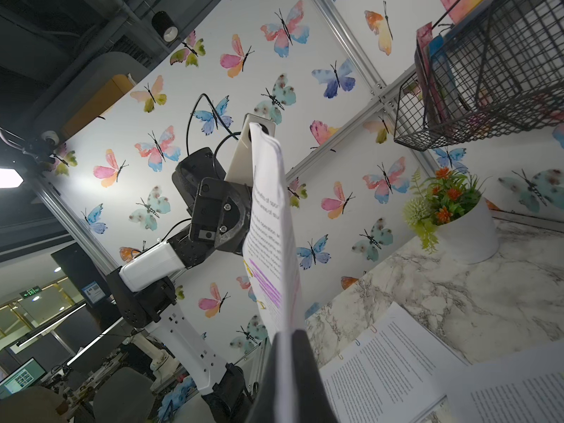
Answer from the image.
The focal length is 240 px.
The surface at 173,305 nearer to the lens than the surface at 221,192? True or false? false
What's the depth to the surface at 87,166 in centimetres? 80.4 centimetres
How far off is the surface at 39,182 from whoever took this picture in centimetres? 77.4 centimetres
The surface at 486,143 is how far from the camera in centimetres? 51.3 centimetres
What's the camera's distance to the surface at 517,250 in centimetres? 45.9 centimetres
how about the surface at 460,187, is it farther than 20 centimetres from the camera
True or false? true
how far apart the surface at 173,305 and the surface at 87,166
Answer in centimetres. 60.0 centimetres
